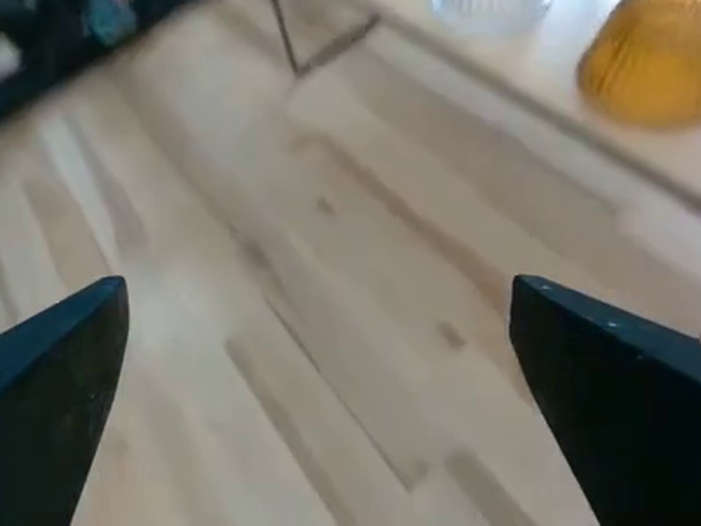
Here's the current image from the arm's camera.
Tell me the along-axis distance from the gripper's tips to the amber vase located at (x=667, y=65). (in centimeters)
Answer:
15.1
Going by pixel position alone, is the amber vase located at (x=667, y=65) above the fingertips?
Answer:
yes
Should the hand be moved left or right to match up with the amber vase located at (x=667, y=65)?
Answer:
right
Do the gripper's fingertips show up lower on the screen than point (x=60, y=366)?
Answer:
no
